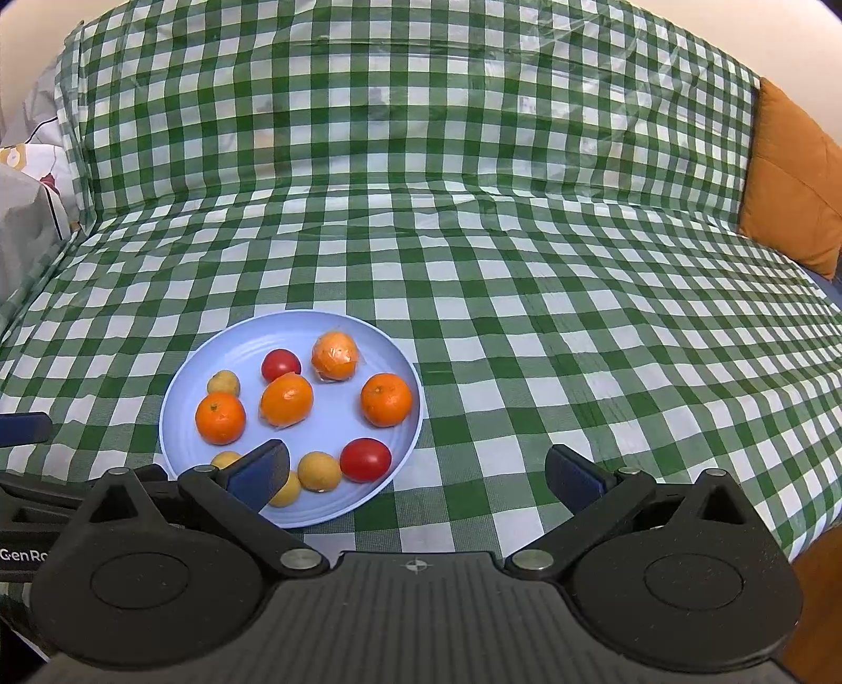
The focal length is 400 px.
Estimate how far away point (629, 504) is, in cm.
7.0
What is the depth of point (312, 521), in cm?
20.7
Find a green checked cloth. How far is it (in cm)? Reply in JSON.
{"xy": [513, 186], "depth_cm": 61.0}
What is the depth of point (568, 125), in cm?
55.8
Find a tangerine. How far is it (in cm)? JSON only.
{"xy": [288, 398], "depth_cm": 26.3}
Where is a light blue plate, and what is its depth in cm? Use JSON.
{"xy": [334, 421], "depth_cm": 28.4}
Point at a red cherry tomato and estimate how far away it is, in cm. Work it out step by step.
Location: (363, 459)
Edge pixels: (339, 460), (391, 460)
Apparent span = 391 - 339 = 52 px
Actual span ~ 3.3 cm
Distance from the camera = focal length * actual span / apparent span = 400 * 3.3 / 52 = 25.4 cm
